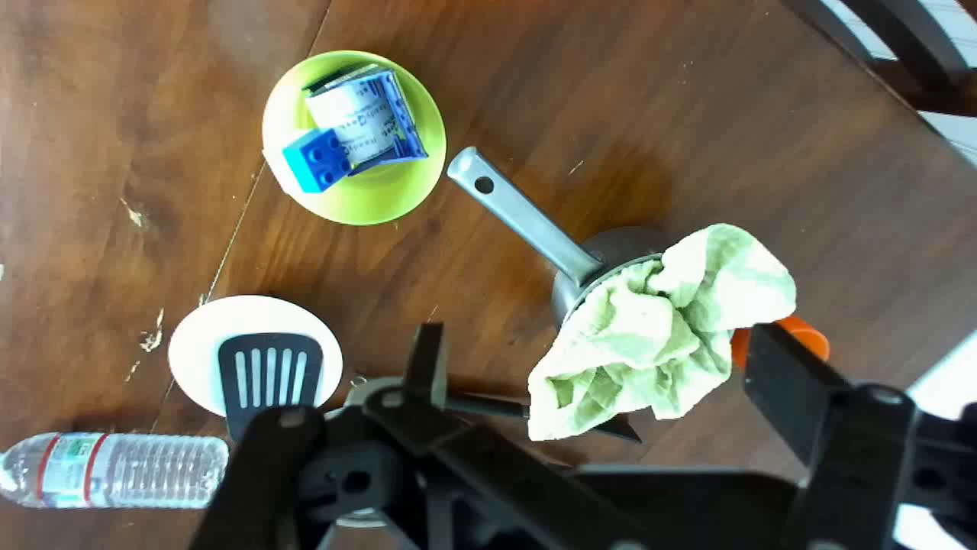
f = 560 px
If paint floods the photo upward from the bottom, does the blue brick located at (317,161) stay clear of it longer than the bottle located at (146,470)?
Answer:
yes
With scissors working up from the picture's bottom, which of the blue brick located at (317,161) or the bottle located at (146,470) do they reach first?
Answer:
the bottle
